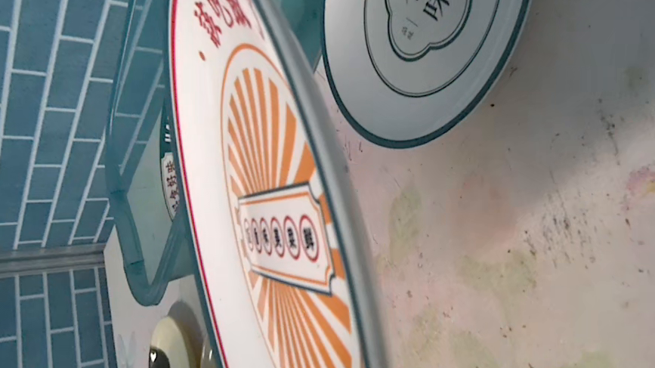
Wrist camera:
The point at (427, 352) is 0.000 meters above the table.
